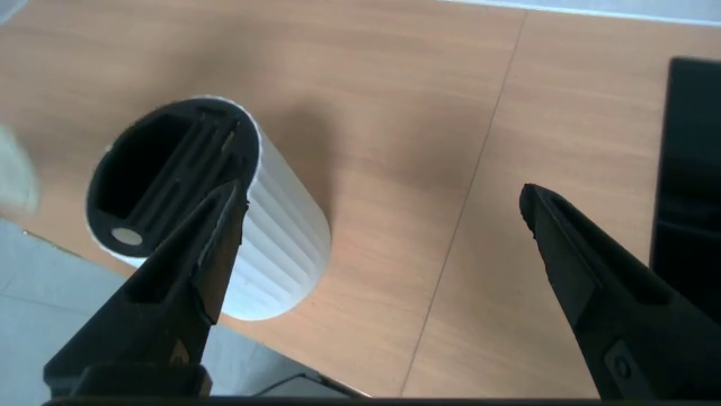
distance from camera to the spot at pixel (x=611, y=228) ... 0.411 metres
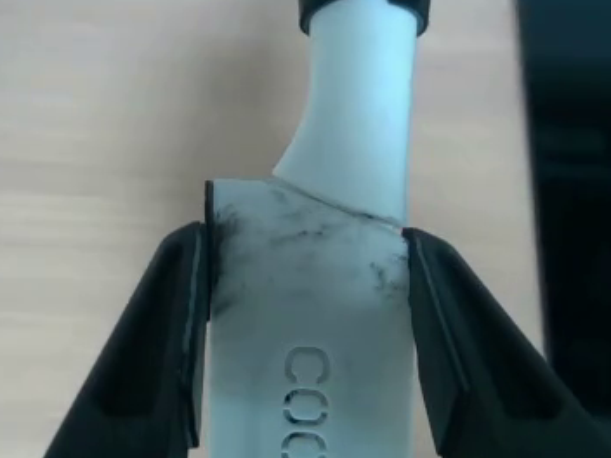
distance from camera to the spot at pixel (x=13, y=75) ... 0.385 metres
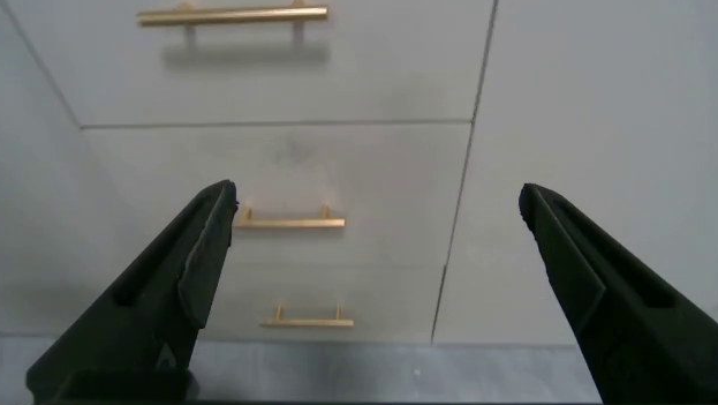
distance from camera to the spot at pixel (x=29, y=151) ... 0.391 metres
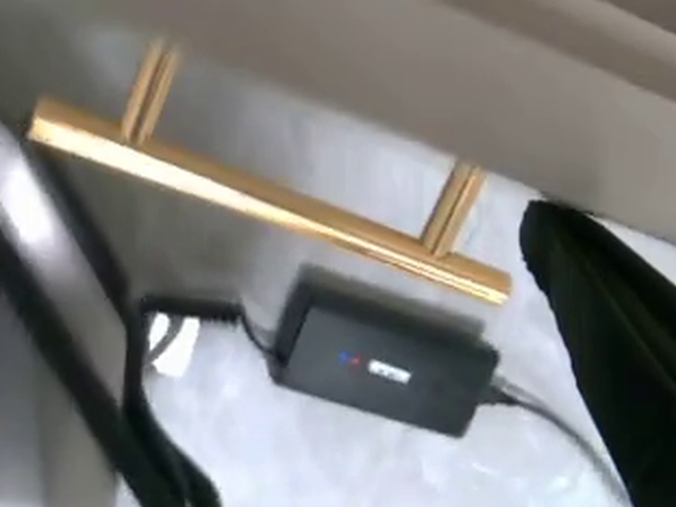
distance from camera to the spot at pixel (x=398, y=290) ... 0.740 metres
